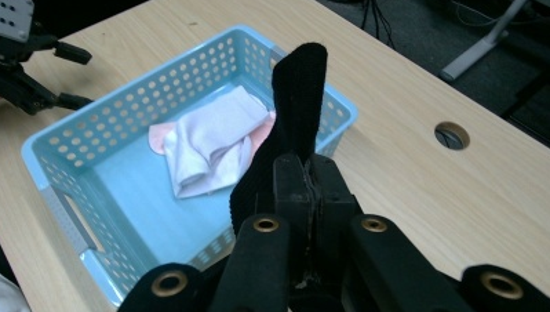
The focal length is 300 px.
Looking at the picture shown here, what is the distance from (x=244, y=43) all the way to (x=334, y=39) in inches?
7.25

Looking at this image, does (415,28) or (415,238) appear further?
(415,28)

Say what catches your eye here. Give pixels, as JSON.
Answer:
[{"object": "dark fabric", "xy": [297, 111]}]

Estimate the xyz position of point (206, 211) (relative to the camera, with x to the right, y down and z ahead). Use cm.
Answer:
(-8.1, 6.6, 35.3)

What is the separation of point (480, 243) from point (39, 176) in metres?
0.47

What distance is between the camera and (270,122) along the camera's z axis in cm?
39.8

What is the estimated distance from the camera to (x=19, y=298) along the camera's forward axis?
314 millimetres

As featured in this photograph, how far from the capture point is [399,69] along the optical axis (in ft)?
1.59

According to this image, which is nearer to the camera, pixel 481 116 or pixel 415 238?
pixel 415 238

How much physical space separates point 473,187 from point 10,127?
62.2 cm

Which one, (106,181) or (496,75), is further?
(496,75)

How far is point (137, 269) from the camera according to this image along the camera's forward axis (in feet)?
1.01

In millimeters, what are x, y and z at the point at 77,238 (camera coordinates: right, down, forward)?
(-167, 69, 251)

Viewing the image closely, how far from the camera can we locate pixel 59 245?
32.9cm

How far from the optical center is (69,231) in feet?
0.84

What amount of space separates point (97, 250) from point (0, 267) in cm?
22.6

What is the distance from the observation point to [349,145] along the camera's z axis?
1.337ft

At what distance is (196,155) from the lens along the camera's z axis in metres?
0.35
